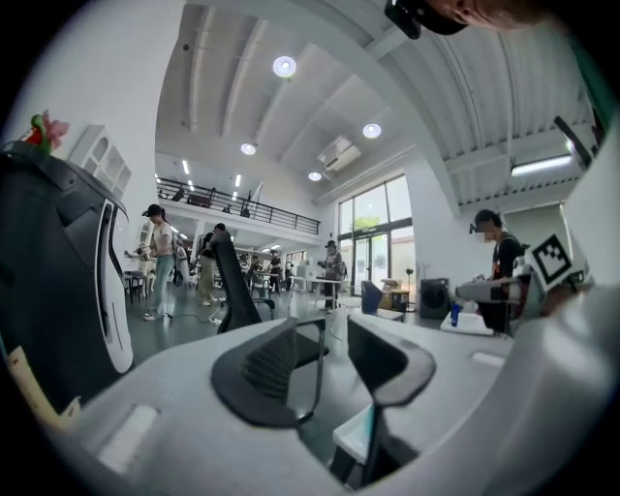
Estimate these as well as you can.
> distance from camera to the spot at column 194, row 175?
Estimated at 15.8 ft.
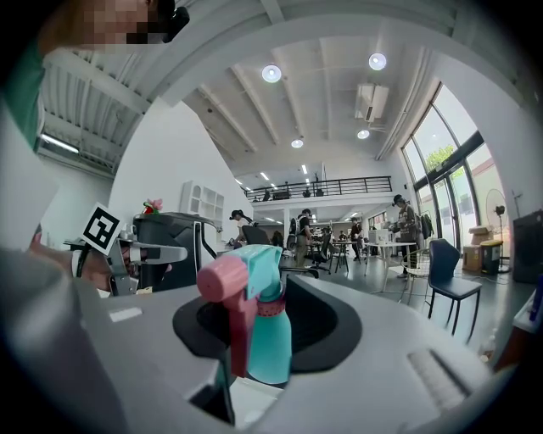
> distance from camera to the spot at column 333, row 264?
Estimated at 10.4 ft.
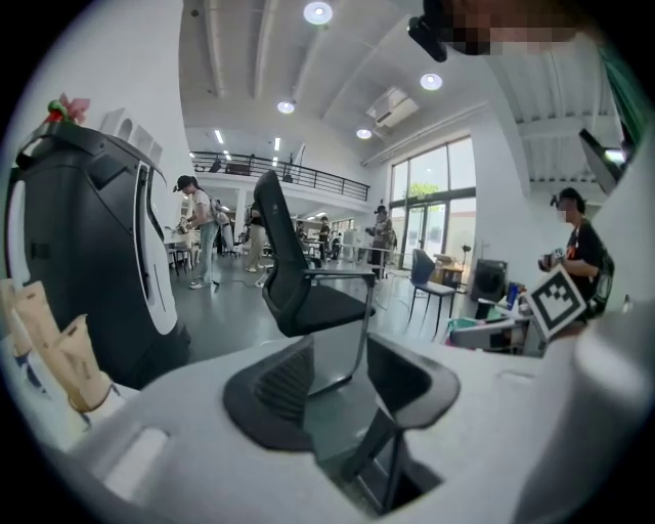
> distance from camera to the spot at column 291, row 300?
Estimated at 1.8 ft.
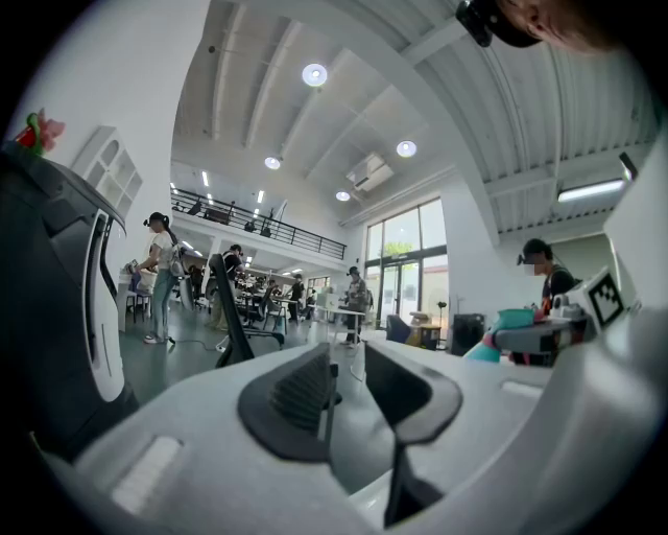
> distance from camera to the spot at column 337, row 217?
Estimated at 22.3 ft.
